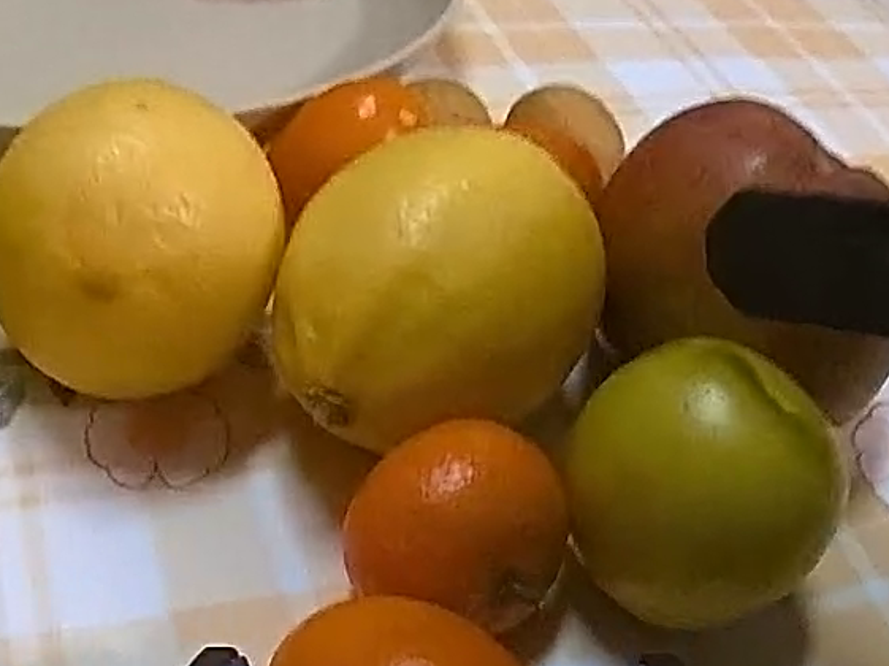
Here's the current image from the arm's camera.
Suppose the picture is spun 180°: on which side of the lemon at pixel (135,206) does the green apple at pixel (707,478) land, left or right?
1) left 2) right

1) left

A tight bounding box around the lemon must grow to also include the green apple. Which side edge has to be pushed outward, the left or right one?
1) right 2) left

1) right

